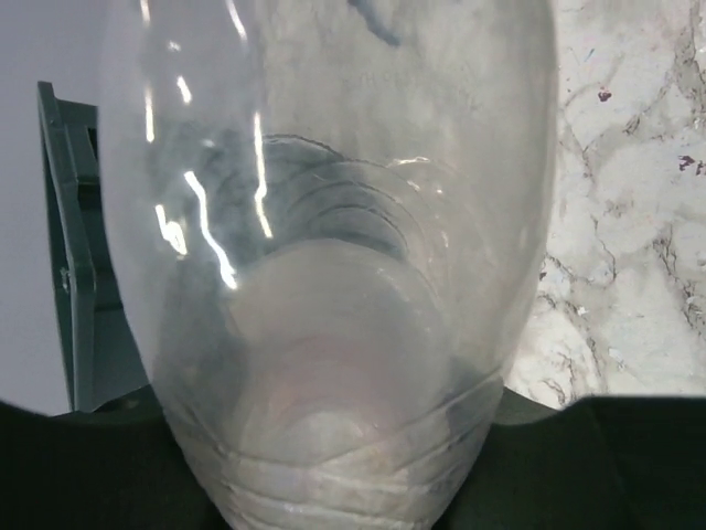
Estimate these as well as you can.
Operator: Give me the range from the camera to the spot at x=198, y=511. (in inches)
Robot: approx. 2.9in
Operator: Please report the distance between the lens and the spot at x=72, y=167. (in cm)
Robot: approx. 33.5cm
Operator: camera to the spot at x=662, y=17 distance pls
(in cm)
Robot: approx. 29.9cm
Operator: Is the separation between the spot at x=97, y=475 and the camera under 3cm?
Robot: no
